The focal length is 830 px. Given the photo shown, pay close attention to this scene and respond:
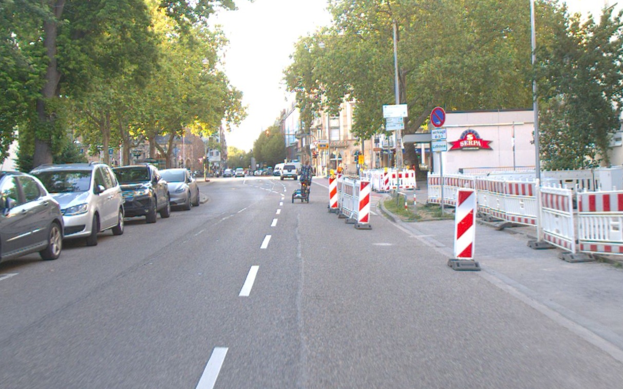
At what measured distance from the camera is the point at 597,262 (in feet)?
41.9

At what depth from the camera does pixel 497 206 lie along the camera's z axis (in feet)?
69.3

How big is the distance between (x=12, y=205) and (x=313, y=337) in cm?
693

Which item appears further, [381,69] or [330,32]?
[330,32]

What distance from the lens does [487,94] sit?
60.5 meters

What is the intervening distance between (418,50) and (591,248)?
1805 inches

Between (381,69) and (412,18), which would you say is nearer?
(381,69)

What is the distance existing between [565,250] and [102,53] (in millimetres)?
24384

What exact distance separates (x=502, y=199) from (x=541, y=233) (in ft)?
16.3

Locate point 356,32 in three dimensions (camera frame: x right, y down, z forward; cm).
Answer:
(355, -1227, 6544)

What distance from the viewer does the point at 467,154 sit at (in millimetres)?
51219

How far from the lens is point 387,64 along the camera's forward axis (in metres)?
58.1

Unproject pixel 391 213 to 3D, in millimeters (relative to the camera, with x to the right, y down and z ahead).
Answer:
(2488, 568, 25957)

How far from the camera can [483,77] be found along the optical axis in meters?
59.9

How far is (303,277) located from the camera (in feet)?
37.7

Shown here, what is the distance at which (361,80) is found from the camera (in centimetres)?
5834

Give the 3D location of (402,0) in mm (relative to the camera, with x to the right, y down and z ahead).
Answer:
(6184, -12460, 55540)

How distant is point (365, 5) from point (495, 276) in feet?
166

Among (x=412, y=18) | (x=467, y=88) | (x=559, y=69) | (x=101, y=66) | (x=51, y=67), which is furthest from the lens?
(x=412, y=18)

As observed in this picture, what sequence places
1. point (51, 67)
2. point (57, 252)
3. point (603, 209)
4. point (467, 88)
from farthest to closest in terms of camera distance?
point (467, 88) > point (51, 67) > point (57, 252) > point (603, 209)

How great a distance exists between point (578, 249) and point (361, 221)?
28.4ft

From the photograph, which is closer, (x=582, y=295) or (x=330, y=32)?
(x=582, y=295)

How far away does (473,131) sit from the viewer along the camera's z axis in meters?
51.1
